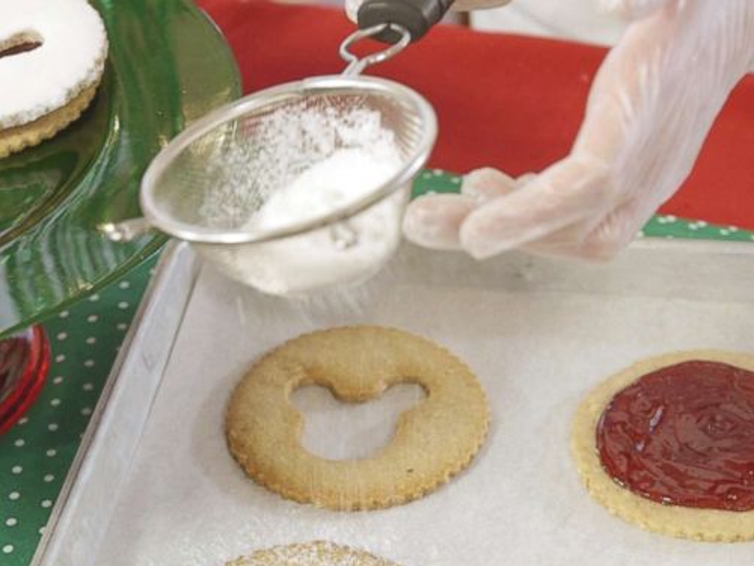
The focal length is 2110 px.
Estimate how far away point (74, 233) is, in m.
0.712
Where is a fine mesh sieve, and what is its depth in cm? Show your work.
Pixel: (278, 160)
Endpoints: (115, 236), (435, 118)
Size in the image = √((435 − 115)² + (236 − 118)²) = 341 px
Real size ≈ 10.9 cm
Distance from the camera = focal length × real size ÷ size in the image = 2110 × 10.9 ÷ 341 = 67.4 cm
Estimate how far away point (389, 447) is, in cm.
76.8
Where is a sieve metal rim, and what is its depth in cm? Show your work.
Pixel: (276, 100)
Endpoints: (144, 203), (433, 112)
Size in the image = √((433 − 144)² + (203 − 112)²) = 303 px
Real size ≈ 9.6 cm
Distance from the camera = focal length × real size ÷ size in the image = 2110 × 9.6 ÷ 303 = 66.9 cm
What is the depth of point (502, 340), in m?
0.819
